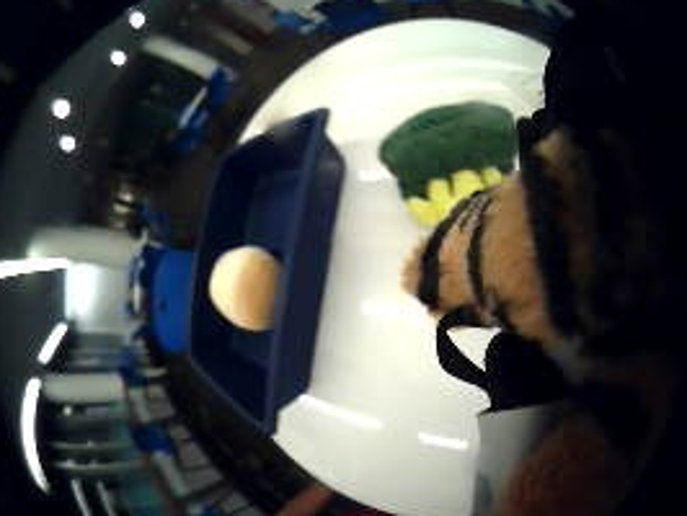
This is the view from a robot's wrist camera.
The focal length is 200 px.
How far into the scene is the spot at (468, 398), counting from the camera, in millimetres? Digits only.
187
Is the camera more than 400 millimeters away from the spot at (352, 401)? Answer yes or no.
No.
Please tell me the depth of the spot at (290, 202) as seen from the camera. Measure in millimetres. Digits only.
326
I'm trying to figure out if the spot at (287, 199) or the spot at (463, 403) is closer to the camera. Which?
spot at (463, 403)
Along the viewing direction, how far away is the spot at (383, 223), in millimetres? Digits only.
266
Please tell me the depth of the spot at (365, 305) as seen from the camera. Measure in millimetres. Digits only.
261
